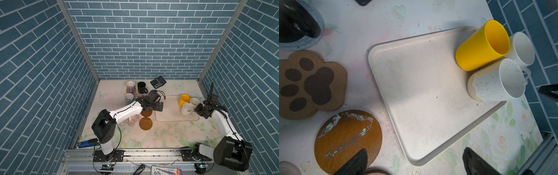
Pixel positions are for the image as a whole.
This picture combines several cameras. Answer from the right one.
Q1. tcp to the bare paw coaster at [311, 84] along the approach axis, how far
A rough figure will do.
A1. 4 in.

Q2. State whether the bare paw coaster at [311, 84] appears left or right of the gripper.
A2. Left.

